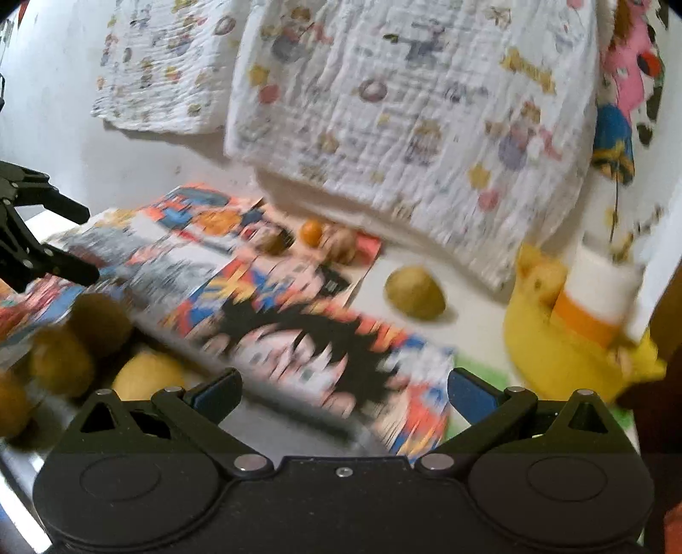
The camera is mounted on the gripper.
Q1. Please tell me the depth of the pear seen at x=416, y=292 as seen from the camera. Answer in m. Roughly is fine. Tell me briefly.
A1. The pear seen at x=416, y=292 sits about 0.33m away.

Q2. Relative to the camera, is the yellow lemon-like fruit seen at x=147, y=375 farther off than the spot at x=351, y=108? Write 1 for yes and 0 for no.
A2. 0

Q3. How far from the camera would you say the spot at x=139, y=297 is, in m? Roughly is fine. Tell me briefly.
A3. The camera is 0.28m from the spot at x=139, y=297.

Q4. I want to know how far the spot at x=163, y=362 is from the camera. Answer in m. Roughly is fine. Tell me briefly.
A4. 0.18m, roughly.

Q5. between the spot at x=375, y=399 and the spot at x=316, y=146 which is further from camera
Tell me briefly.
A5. It's the spot at x=316, y=146.

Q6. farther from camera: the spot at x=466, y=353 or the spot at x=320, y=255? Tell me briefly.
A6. The spot at x=320, y=255, I'd say.

